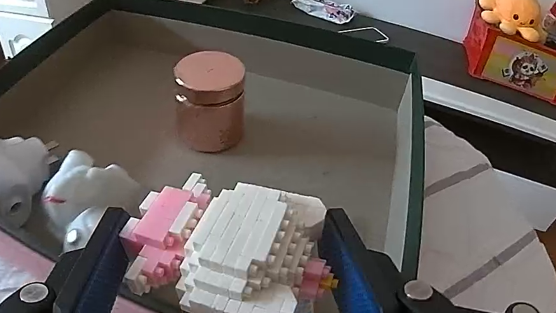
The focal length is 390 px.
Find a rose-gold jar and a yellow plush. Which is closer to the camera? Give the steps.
Rose-gold jar: pixel (210, 79), depth ≈ 23.5 cm
Yellow plush: pixel (511, 7), depth ≈ 76.5 cm
Depths: 23.5 < 76.5
Closer: rose-gold jar
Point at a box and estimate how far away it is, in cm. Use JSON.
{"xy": [539, 70], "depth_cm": 79.2}
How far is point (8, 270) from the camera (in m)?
0.19
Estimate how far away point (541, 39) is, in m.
0.77
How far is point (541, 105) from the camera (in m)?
0.81
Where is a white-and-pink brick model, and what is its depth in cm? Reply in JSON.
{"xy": [238, 252], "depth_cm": 8.6}
